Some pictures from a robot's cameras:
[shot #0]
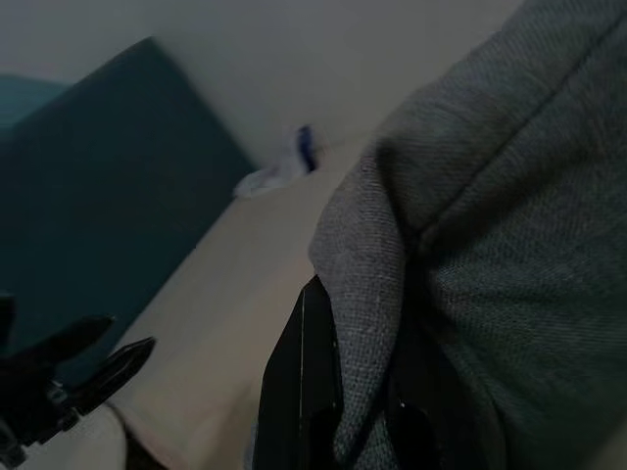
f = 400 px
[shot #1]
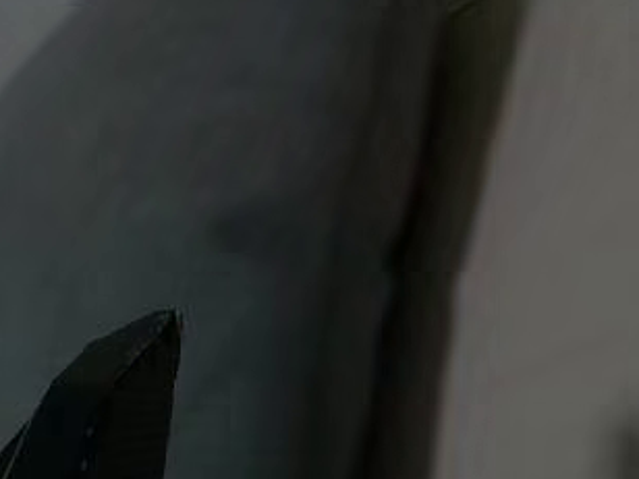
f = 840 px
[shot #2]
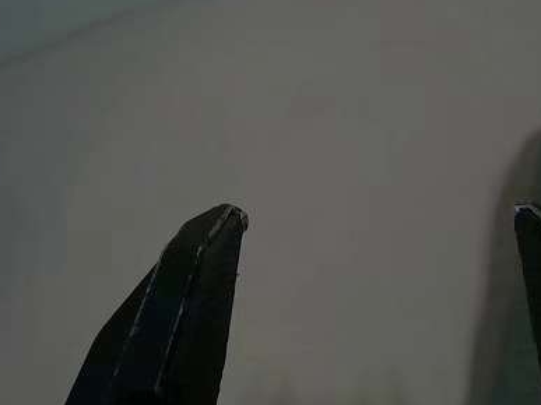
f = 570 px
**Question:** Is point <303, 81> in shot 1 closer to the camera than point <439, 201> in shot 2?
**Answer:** Yes

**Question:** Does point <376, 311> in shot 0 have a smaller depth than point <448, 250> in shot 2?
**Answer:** Yes

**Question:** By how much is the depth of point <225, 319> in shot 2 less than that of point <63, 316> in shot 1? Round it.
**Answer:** 12 cm

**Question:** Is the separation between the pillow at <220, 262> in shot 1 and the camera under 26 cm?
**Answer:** Yes

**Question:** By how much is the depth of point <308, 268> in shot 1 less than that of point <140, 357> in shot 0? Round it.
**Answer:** 13 cm

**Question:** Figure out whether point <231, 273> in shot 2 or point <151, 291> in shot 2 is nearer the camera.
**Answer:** Point <151, 291> in shot 2

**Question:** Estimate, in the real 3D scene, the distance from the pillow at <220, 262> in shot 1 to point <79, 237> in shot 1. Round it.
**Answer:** 5 cm

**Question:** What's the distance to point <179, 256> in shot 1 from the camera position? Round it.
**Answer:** 21 cm

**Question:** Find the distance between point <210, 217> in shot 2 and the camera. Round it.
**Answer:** 11 cm

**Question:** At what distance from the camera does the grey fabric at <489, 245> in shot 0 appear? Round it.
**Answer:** 8 cm

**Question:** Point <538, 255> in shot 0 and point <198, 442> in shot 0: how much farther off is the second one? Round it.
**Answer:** 36 cm

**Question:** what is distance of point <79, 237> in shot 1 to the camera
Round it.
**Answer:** 23 cm

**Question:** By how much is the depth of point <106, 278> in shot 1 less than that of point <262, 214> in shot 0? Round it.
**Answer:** 64 cm

